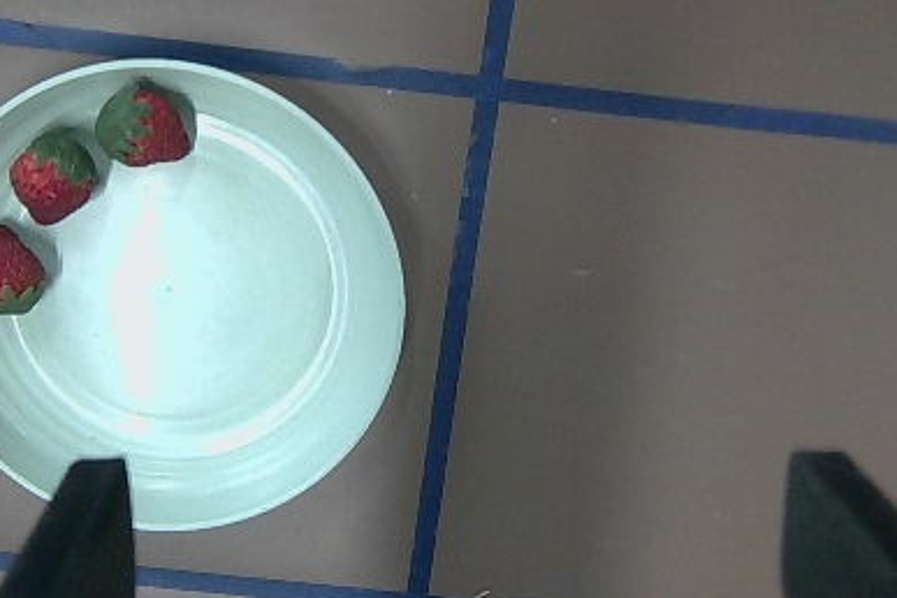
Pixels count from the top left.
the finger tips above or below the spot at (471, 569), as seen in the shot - above
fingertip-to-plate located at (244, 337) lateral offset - 0.074 metres left
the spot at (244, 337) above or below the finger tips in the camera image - above
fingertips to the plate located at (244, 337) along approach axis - 0.283 metres
